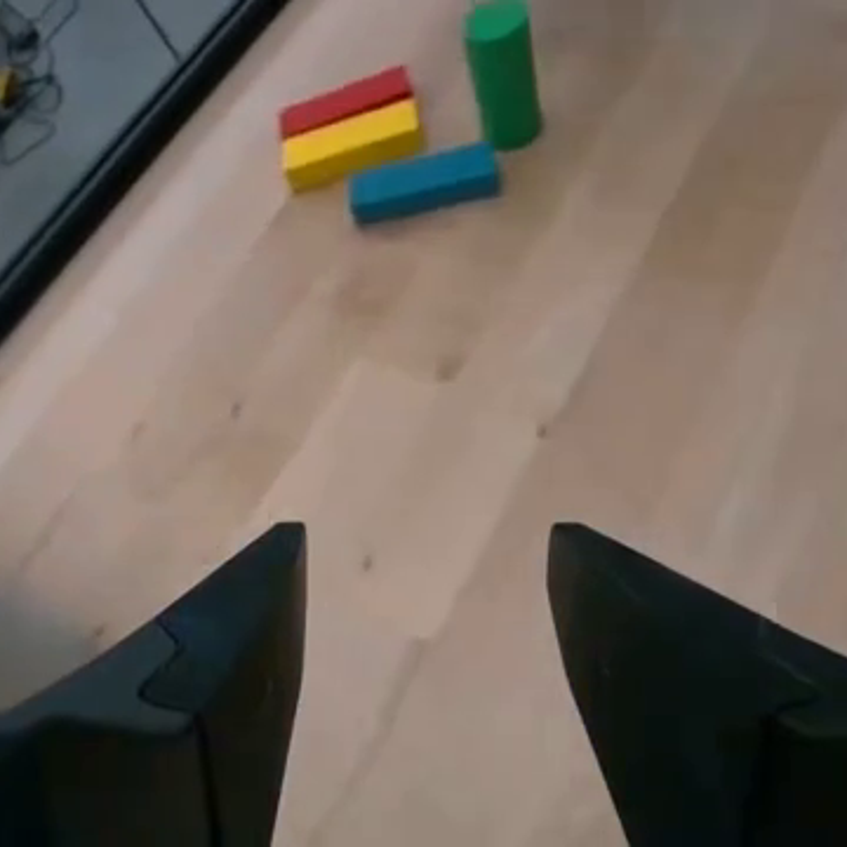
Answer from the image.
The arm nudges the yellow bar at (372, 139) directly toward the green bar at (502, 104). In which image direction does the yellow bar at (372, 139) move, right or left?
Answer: Right
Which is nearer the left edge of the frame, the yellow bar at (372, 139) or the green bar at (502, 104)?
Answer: The yellow bar
